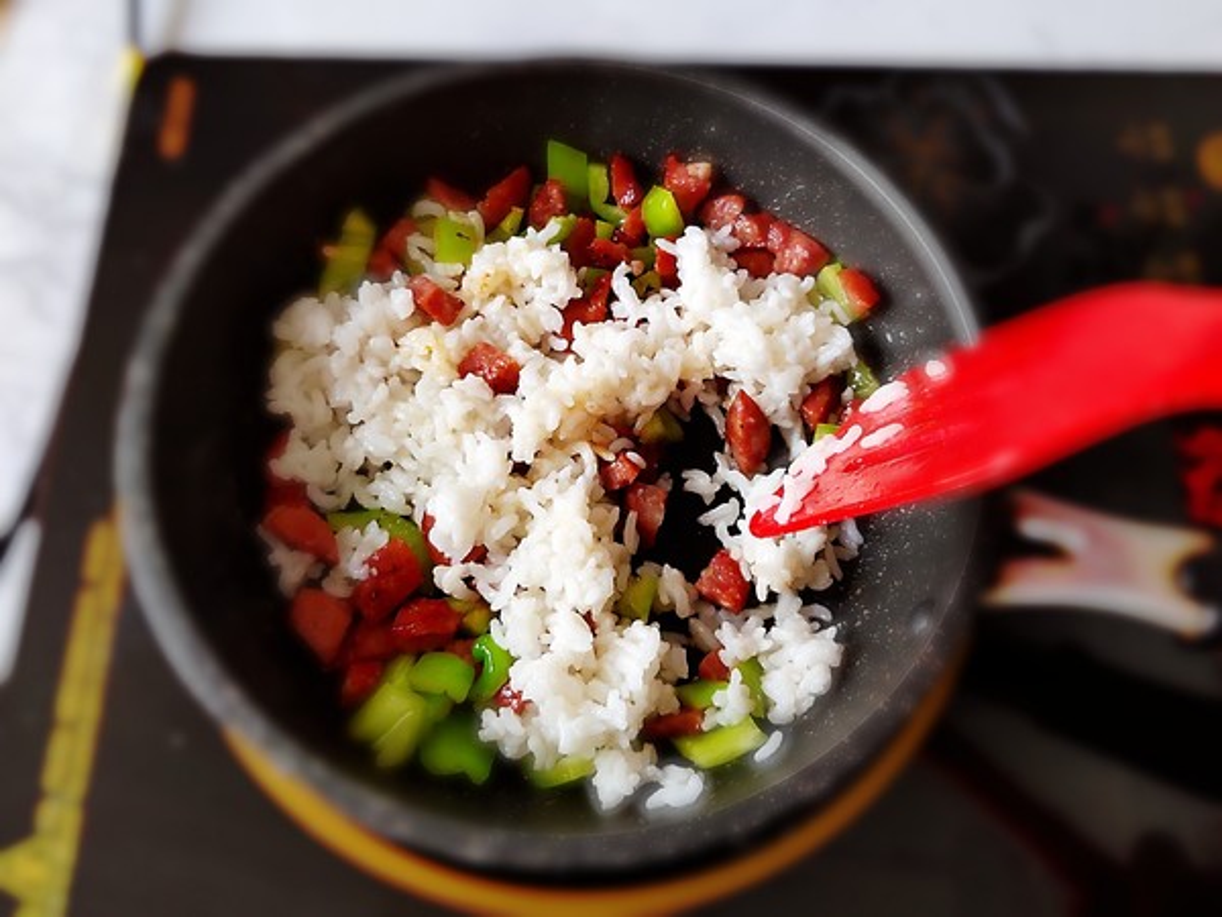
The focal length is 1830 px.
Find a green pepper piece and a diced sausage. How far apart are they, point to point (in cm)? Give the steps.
Green pepper piece: at (392, 530), depth ≈ 53.9 cm
Diced sausage: at (748, 433), depth ≈ 55.2 cm
Difference in the image plane ≈ 11.0 cm
Depth difference = 55.2 − 53.9 = 1.3 cm
Straight-line distance = √(difference in the image plane² + depth difference²) = √(11.0² + 1.3²) = 11.1 cm
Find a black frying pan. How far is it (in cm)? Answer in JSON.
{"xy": [233, 430], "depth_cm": 54.1}
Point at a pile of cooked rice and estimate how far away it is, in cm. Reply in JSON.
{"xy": [554, 490], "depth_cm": 53.8}
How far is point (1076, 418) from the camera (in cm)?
46.7
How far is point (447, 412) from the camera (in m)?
0.542
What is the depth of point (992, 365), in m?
0.495
